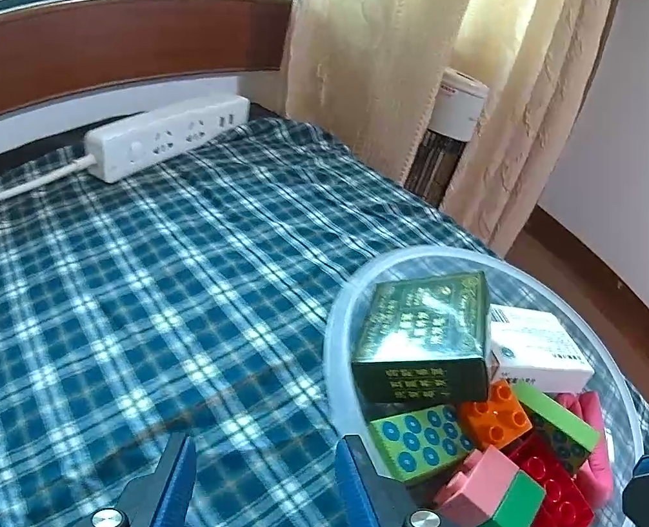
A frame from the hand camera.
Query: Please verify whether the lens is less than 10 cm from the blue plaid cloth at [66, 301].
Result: no
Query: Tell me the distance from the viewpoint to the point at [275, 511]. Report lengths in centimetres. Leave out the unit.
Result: 14.0
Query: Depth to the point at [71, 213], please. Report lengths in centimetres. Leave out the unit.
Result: 26.1
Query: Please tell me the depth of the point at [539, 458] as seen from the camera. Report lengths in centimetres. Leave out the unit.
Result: 16.6
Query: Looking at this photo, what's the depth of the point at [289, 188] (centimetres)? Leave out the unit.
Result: 34.7
